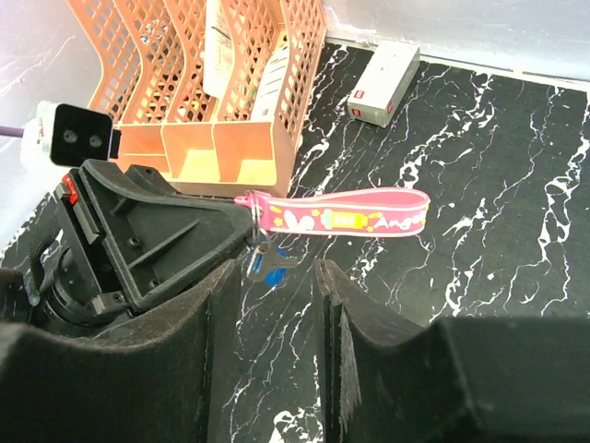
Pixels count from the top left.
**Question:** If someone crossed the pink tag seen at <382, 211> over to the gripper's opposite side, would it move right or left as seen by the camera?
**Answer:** left

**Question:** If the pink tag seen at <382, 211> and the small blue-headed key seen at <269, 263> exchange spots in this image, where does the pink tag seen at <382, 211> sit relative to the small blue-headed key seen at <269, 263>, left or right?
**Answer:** left

